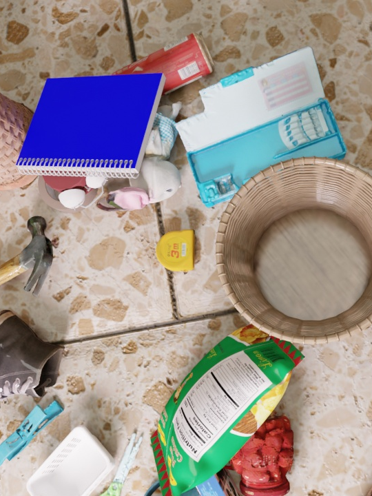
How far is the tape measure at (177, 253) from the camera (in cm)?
97.3
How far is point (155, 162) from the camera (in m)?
0.93
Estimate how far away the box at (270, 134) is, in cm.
95.1
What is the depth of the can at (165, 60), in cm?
100.1
